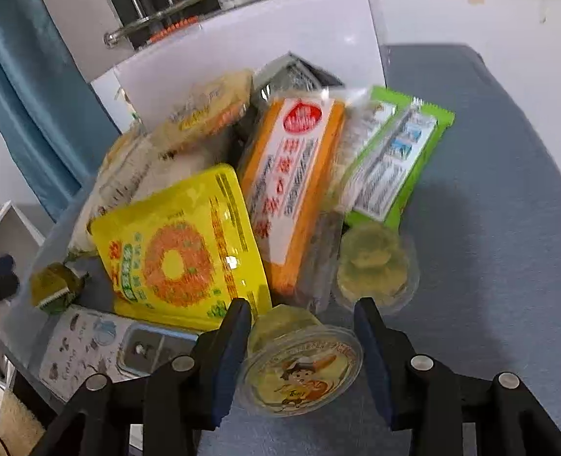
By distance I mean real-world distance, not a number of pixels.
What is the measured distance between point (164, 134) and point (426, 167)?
0.191 meters

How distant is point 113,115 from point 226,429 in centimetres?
82.7

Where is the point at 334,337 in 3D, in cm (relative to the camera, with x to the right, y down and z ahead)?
(1.8, 3.7, 9.6)

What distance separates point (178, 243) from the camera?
0.156 meters

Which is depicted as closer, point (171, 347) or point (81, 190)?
point (171, 347)

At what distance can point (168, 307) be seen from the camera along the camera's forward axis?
6.29 inches

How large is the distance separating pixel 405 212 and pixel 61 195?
2.865 ft

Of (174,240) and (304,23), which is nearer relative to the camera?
(174,240)

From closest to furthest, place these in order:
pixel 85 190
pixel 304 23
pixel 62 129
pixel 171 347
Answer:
1. pixel 171 347
2. pixel 304 23
3. pixel 85 190
4. pixel 62 129

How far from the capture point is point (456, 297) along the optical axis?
12.8cm

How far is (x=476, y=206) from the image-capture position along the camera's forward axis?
0.157m

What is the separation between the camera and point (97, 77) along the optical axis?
60.2 cm

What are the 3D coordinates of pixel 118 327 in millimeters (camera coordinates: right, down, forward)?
(-106, 64, 168)

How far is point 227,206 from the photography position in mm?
144

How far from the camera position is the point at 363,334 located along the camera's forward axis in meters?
0.096

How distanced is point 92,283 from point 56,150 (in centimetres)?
61.1

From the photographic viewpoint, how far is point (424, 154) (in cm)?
18.4

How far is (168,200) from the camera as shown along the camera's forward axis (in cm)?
16.1

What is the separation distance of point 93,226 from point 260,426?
16.7 cm

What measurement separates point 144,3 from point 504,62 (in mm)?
1128

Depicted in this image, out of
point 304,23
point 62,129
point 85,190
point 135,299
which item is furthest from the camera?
point 62,129

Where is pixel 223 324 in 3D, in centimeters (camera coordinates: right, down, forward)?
(-1.9, 3.1, 9.2)
